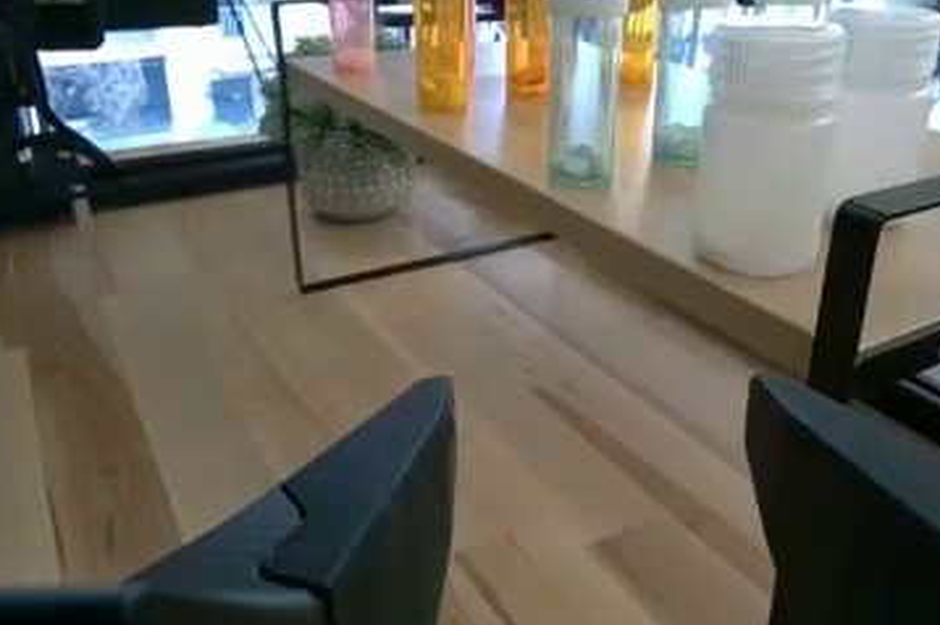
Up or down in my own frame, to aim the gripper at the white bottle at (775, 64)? up
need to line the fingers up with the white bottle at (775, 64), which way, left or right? right
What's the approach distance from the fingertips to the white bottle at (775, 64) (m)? 0.107
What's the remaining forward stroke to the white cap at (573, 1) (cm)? 17.5
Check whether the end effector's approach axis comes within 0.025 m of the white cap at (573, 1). No.
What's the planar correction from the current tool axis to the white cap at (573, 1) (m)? 0.001 right and 0.039 up
